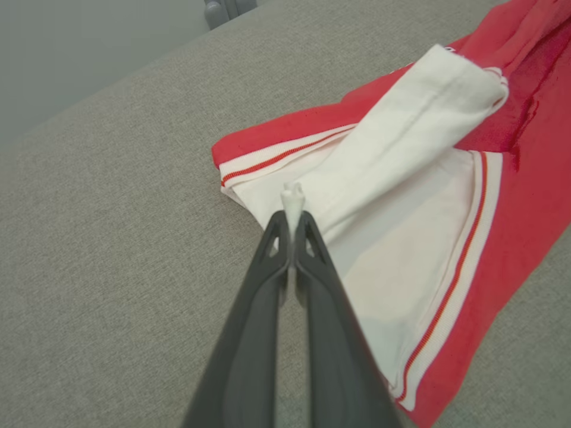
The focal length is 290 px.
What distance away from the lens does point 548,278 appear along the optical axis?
0.583ft

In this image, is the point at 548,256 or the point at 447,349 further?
the point at 548,256

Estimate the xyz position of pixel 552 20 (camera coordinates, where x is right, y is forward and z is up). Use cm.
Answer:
(21.1, 21.4, 15.3)

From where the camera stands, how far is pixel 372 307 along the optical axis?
170 millimetres

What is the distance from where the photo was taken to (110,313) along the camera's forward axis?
0.195 metres

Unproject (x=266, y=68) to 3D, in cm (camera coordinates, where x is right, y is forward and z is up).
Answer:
(-1.7, 26.7, 13.7)

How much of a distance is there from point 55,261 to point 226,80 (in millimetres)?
209

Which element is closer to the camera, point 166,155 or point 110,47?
point 166,155

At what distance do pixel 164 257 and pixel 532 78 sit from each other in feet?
1.032

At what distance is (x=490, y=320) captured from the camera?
0.169 meters

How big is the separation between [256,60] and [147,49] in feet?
1.368

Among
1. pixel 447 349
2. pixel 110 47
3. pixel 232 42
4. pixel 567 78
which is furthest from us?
pixel 110 47

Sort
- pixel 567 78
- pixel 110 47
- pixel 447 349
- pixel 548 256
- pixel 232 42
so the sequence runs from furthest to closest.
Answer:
1. pixel 110 47
2. pixel 232 42
3. pixel 567 78
4. pixel 548 256
5. pixel 447 349

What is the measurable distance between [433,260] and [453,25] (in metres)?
0.229

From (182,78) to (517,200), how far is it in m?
0.300

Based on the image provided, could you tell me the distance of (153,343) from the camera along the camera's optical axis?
0.607 feet

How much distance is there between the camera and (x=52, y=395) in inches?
7.13

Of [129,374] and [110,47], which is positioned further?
[110,47]

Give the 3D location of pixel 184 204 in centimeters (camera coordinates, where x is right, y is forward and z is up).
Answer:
(-7.6, 21.9, 0.7)

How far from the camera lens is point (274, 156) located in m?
0.196

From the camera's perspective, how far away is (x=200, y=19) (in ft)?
1.883

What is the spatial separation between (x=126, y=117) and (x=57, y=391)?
225mm

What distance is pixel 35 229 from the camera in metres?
0.232
